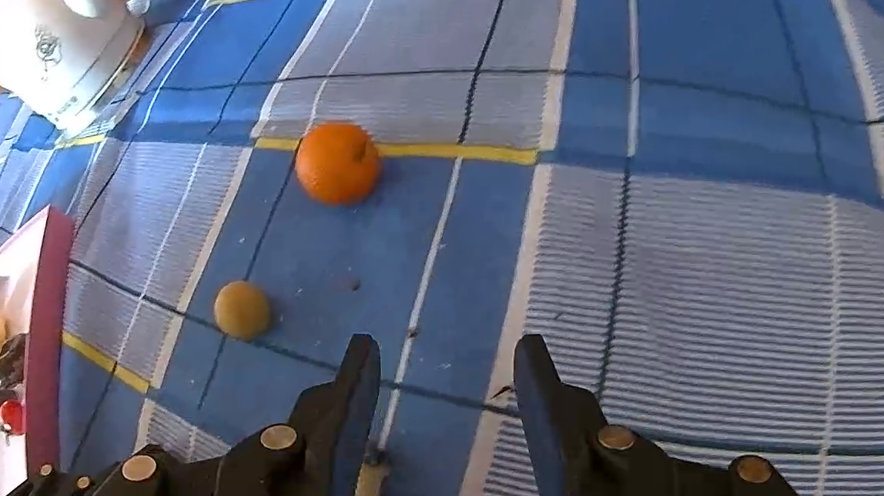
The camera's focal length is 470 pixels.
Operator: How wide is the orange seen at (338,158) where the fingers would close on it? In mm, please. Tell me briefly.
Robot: About 39 mm, judging by the image.
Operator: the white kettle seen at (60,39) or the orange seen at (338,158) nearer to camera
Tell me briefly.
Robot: The orange sits closer.
